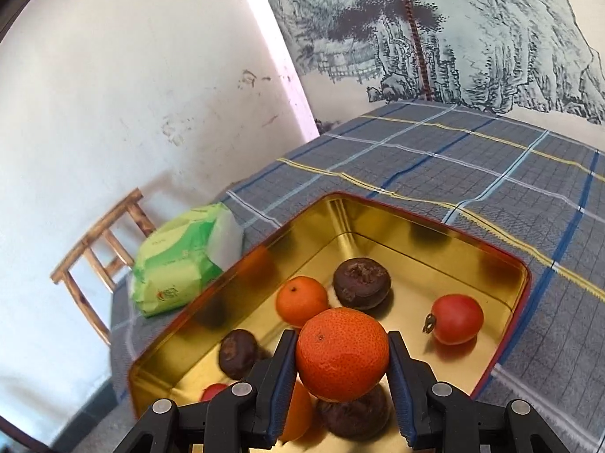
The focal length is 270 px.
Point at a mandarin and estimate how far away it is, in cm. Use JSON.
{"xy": [342, 346], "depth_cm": 9.9}
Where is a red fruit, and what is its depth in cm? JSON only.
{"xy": [455, 318], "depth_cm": 14.7}
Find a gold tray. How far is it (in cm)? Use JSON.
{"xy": [431, 260], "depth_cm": 20.4}
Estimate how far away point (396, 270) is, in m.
0.218
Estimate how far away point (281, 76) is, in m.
0.838
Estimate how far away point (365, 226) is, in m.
0.236
